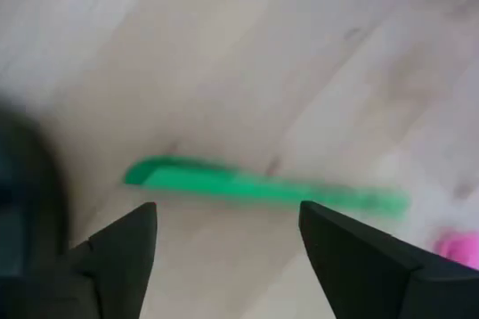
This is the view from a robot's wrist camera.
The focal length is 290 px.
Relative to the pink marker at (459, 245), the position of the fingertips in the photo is higher.
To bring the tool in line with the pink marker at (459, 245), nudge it right.
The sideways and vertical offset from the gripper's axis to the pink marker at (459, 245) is 11.7cm to the right and 3.0cm down.
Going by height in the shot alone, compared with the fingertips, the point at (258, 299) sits lower.
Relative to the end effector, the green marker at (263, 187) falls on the right.
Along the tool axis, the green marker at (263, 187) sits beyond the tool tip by 3.2cm.
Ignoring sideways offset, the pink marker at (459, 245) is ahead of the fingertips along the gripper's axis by 2.1cm.
